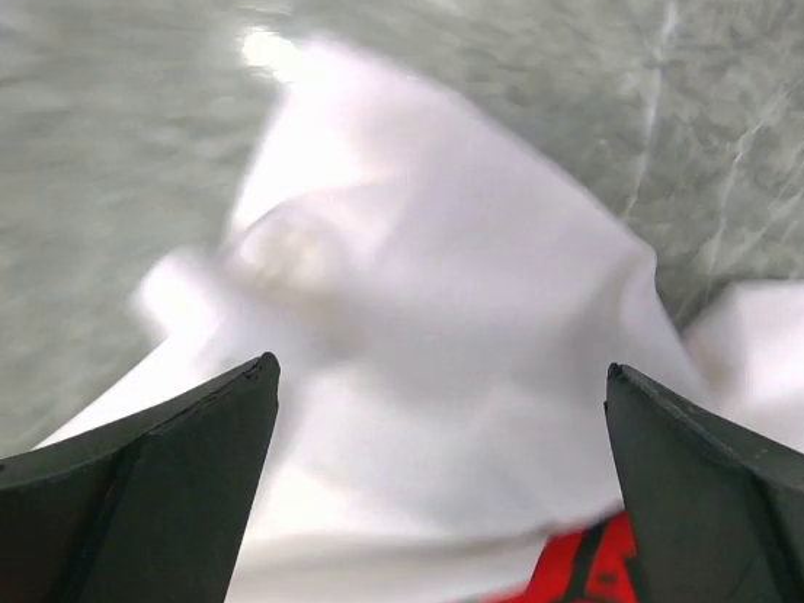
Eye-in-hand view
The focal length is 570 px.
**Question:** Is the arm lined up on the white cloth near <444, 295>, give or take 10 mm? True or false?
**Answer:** False.

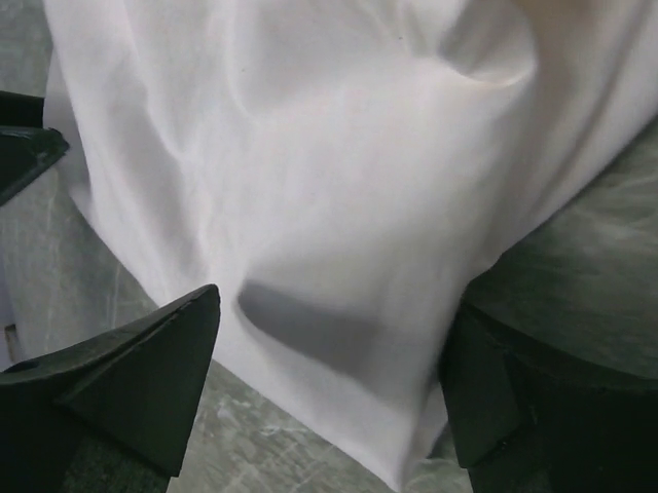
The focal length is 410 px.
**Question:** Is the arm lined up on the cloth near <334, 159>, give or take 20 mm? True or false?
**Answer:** False.

